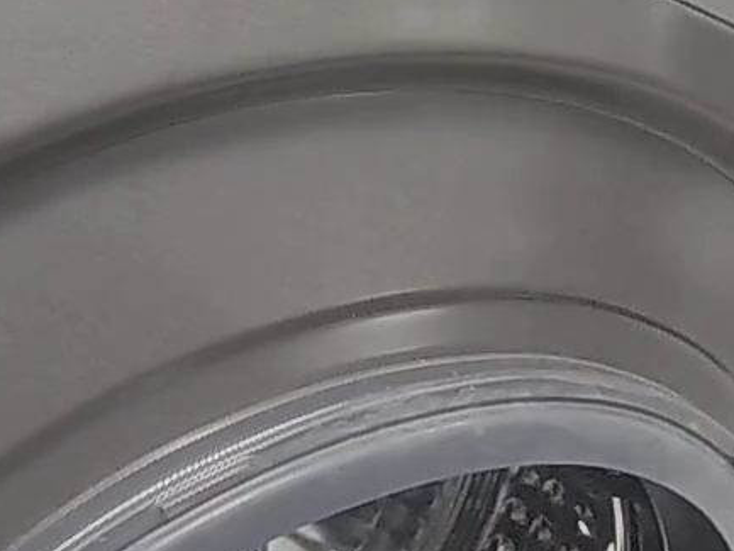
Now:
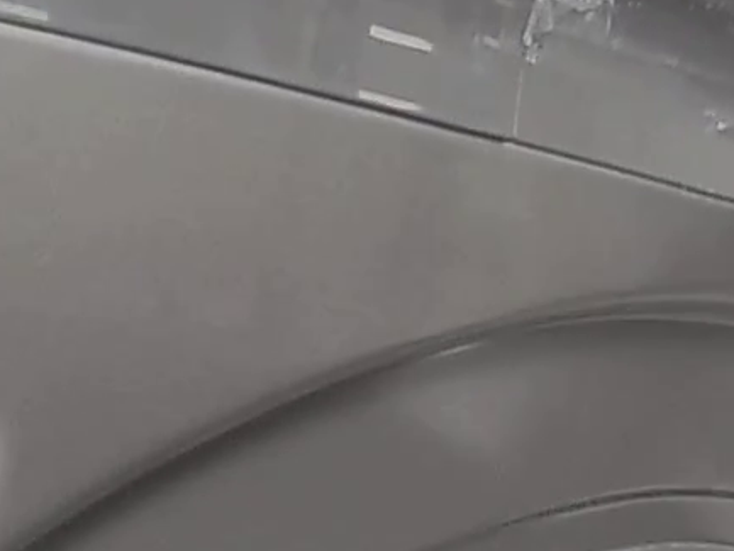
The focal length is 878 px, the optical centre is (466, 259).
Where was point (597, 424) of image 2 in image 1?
[461, 202]
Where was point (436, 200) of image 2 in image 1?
out of view
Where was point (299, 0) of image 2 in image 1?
out of view
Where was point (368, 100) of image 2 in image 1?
out of view
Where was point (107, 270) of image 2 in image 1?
out of view
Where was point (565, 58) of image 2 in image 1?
out of view
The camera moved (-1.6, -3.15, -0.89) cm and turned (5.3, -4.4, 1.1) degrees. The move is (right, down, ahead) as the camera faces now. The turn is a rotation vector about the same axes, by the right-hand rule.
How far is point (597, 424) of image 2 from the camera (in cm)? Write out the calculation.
Match in image 1: (461, 202)
Lens distortion: small
Without the rotation = (461, 202) rotated by (-5.3, 4.4, -1.1) degrees = (528, 283)
Parallax in y = 283 − 424 = -141 px
Pixels from centre = 283 − 259 = 24 px
Depth = (focal length × move down − pixels from centre × move ahead) / parallax = (878 × (-3.15) − 24 × (-0.89)) / (-141) = (-2765.7 − (-21.36)) / (-141) = -2744.34 / (-141) = 19.5 cm
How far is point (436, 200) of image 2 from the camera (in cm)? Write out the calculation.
Match in image 1: out of view, so can't triangulate
Depth ≈ 14.9 cm
